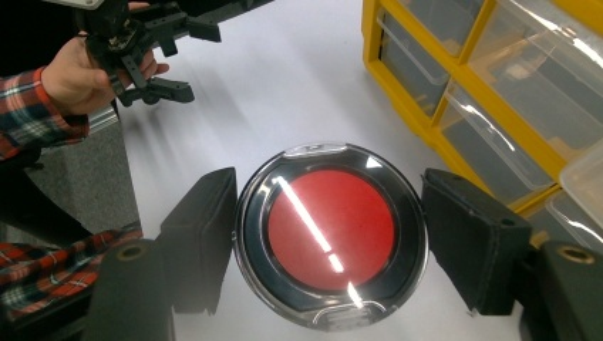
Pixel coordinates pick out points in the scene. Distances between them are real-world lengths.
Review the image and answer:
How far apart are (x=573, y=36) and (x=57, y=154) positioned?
1.770m

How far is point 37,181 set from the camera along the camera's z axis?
4.460 ft

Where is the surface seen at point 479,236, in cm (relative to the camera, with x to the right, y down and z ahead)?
(4.1, 1.5, 7.1)

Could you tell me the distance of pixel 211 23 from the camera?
0.357 meters

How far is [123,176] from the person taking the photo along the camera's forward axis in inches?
51.52

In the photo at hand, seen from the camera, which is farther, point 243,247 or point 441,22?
point 441,22

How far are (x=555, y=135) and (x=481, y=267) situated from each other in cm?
20.5

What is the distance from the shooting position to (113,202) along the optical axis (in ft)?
4.145

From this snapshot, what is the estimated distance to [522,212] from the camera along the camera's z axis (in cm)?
27.6

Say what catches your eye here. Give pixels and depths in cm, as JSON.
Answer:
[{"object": "round compact", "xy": [330, 230], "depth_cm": 9.1}]

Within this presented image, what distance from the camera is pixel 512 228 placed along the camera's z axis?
0.065 m

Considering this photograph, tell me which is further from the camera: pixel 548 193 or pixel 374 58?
pixel 374 58

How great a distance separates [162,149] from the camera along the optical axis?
1.357 ft

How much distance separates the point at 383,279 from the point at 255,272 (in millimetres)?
37

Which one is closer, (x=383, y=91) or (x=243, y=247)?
(x=243, y=247)

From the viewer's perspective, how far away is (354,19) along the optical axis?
483mm

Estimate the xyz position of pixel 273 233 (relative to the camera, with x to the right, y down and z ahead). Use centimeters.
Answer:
(-0.8, 1.9, 9.2)

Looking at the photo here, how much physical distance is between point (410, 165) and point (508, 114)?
0.131 meters
